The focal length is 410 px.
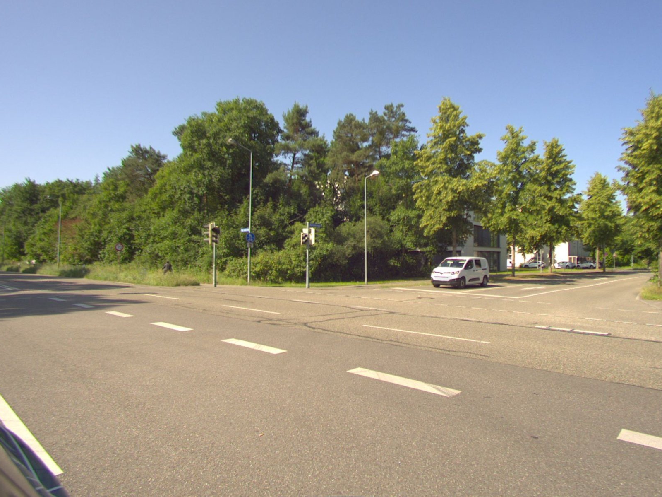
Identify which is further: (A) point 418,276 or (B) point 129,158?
(B) point 129,158

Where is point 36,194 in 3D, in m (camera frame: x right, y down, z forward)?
(-53.69, -9.69, 77.82)

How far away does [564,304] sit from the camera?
15706 mm

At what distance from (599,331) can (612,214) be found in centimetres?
5236

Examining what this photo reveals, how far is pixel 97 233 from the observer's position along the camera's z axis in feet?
163

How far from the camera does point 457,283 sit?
2232cm

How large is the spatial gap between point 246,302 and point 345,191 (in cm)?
3477

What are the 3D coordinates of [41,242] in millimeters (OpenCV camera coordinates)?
(-42668, -855, 62788)

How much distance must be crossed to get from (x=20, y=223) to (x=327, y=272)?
2808 inches

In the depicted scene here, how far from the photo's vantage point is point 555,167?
146 ft

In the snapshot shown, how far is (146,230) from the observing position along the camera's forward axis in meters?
37.2

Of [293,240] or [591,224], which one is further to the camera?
[591,224]

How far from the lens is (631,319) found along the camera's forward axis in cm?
1133

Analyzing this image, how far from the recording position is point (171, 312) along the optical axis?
451 inches

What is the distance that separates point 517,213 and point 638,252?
54.2 meters

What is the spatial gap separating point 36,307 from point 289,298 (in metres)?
8.20

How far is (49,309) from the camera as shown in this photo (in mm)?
12291

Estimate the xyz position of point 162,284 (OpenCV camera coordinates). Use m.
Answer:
(-9.67, 2.03, 24.21)

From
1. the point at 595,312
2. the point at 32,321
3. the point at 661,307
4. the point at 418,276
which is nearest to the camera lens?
the point at 32,321

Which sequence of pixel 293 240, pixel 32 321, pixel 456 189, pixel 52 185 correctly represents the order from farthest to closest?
pixel 52 185 > pixel 293 240 > pixel 456 189 > pixel 32 321

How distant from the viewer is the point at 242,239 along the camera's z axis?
98.8 ft

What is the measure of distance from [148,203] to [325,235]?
25612 mm

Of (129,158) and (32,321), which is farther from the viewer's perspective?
(129,158)
